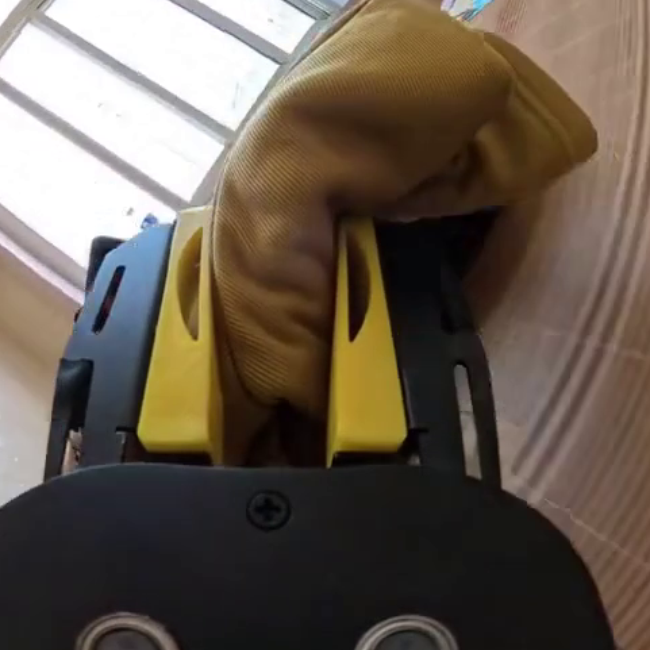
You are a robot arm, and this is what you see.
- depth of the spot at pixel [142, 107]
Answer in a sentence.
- The z-distance from the camera to the spot at pixel [142, 107] is 46.7 inches.
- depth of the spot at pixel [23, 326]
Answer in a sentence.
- The z-distance from the camera to the spot at pixel [23, 326] is 43.8 inches.
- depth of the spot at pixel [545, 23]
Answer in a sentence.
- The z-distance from the camera to the spot at pixel [545, 23] is 14.9 inches.
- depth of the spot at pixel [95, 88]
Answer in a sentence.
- The z-distance from the camera to the spot at pixel [95, 88] is 43.9 inches.
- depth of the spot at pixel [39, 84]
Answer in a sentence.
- The z-distance from the camera to the spot at pixel [39, 84] is 41.0 inches.
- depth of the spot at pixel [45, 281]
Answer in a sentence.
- The z-distance from the camera to the spot at pixel [45, 281] is 42.8 inches.
